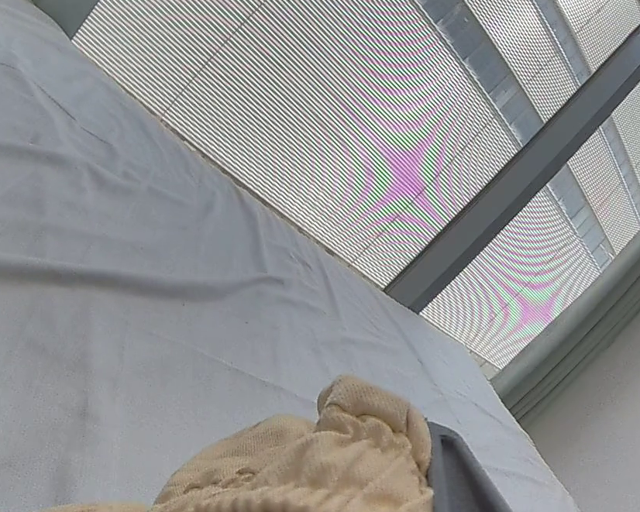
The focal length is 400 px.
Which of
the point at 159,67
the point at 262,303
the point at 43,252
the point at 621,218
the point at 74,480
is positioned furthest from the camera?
the point at 621,218

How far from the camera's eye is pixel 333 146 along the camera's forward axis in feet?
4.025

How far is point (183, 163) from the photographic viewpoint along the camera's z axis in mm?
872

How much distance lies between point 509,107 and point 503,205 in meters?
0.369

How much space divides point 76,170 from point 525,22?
1397 millimetres

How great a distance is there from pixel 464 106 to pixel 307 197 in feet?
2.036

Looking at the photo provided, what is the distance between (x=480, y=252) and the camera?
1404 millimetres

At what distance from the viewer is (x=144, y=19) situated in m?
0.928

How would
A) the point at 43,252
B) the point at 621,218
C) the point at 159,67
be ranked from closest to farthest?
the point at 43,252 → the point at 159,67 → the point at 621,218

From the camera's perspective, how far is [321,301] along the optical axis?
0.871m

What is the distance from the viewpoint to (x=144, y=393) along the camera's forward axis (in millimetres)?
363

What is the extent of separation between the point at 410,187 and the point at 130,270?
1.076m

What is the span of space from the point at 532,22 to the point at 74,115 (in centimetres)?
140.0

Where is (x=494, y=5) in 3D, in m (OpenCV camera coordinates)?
(0.551, -0.834, 1.089)

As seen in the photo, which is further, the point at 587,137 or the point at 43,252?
the point at 587,137

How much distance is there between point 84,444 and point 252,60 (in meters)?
1.032

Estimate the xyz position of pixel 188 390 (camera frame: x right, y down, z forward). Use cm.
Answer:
(-13.7, 13.7, 40.5)

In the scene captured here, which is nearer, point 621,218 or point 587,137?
point 587,137

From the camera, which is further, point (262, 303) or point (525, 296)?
point (525, 296)

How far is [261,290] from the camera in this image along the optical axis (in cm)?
70.5

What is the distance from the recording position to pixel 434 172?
4.456 ft

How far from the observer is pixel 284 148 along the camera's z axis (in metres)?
1.196

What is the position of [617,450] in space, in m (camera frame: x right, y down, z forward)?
(1.332, 0.958, 1.457)
